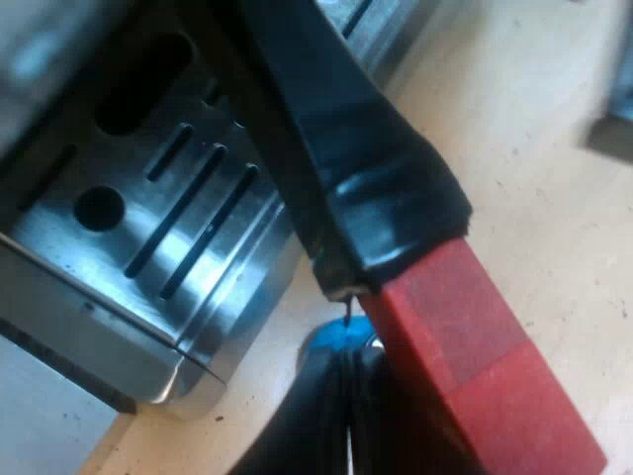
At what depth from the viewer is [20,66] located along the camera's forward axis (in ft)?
0.784

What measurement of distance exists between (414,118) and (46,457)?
0.242 metres

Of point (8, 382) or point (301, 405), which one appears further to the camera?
point (8, 382)

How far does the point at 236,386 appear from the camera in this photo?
27.8 cm

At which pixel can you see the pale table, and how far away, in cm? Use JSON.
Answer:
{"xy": [534, 198], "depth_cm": 32.6}

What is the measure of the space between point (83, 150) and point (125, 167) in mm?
17

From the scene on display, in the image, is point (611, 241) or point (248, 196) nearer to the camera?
point (248, 196)

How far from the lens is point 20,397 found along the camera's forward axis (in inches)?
8.67

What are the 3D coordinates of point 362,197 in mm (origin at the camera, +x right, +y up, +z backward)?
(6, 9, -97)

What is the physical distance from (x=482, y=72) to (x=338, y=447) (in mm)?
303

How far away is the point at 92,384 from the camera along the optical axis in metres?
0.226

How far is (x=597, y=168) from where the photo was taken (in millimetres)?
338

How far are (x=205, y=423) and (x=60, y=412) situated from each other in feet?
0.225

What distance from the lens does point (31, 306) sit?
0.225 m

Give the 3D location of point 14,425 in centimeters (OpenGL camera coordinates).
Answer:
(-11.2, -6.2, -21.7)

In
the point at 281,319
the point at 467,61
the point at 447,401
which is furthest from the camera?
the point at 467,61

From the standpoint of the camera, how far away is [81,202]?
0.235 m

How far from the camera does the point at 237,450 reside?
0.271m
